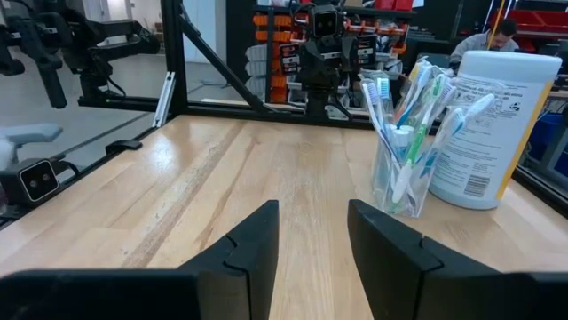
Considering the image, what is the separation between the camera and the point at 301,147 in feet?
1.984

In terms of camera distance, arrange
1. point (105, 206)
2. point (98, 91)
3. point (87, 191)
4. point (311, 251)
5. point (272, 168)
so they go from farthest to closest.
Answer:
1. point (98, 91)
2. point (272, 168)
3. point (87, 191)
4. point (105, 206)
5. point (311, 251)

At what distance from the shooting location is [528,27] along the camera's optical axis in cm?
389.5

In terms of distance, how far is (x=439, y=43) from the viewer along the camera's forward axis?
2054 mm

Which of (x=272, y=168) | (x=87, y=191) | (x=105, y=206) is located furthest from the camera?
(x=272, y=168)

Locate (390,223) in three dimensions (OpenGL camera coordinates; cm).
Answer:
(3.1, -1.8, -8.3)

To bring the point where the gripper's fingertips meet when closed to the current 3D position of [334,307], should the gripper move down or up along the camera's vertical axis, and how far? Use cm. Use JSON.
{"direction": "down", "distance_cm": 11.3}

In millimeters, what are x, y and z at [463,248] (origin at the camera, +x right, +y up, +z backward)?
(213, -104, -341)

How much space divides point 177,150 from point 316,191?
0.281 meters

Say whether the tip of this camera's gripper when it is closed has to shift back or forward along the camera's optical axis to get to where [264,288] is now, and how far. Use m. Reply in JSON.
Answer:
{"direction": "back", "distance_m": 0.034}

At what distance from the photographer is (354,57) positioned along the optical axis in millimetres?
523

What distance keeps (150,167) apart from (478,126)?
19.52 inches

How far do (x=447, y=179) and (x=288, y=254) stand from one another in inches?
10.67

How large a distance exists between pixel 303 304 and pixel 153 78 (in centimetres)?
83.9

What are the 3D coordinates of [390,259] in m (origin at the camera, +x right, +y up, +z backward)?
(0.026, -0.025, -0.072)

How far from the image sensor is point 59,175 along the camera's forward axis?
40.2 centimetres

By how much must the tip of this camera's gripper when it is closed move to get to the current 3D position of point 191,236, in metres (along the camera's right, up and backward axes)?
(-0.120, -0.069, -0.223)

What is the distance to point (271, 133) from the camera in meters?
0.667

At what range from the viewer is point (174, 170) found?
476 mm

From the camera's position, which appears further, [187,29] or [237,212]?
[187,29]

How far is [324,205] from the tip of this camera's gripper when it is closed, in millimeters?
305

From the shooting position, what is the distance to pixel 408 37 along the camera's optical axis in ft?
6.935

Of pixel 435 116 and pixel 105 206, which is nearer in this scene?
pixel 105 206

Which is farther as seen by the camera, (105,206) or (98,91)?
(98,91)

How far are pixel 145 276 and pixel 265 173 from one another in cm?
45.2

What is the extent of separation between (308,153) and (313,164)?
0.051m

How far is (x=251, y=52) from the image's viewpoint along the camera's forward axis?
2777 mm
